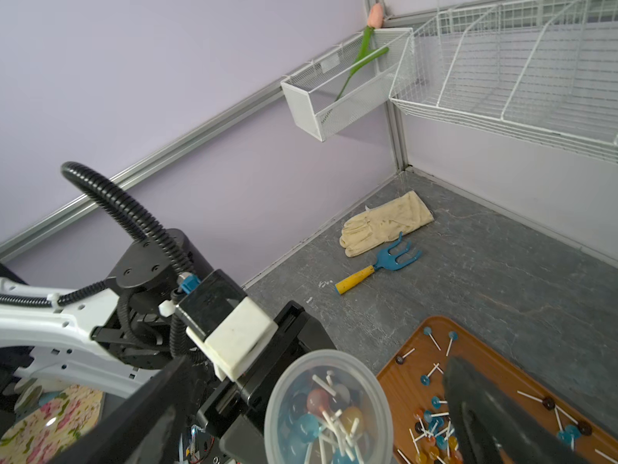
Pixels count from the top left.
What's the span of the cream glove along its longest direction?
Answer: around 246 mm
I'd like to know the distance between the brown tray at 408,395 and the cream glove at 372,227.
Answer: around 382 mm
